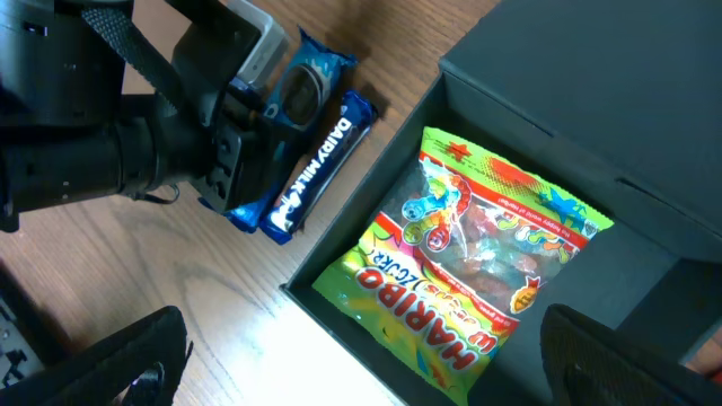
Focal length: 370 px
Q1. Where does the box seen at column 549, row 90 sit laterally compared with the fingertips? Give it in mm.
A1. Around 113 mm to the right.

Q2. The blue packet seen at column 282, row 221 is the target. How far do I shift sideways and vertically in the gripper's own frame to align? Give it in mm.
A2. The gripper should go 66 mm to the left and 75 mm down.

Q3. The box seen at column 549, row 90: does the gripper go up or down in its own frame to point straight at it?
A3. In gripper coordinates, the vertical direction toward the box seen at column 549, row 90 is up.

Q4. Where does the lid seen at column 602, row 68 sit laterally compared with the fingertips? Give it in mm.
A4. Around 149 mm to the right.

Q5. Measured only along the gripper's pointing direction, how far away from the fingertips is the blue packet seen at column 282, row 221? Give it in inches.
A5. 8.1 in along the approach axis.

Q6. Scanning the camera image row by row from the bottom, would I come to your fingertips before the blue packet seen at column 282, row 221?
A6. Yes.

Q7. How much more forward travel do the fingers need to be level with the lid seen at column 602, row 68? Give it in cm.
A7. The lid seen at column 602, row 68: 16.6 cm.

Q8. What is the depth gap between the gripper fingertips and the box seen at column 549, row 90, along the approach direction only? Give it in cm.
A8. Something like 15.3 cm.

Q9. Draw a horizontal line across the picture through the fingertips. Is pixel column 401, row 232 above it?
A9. Yes.

